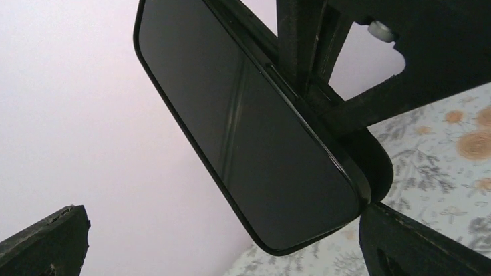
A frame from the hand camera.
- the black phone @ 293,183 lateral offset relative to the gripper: Right 2.8 centimeters.
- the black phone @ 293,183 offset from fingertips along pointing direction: 2.0 centimeters.
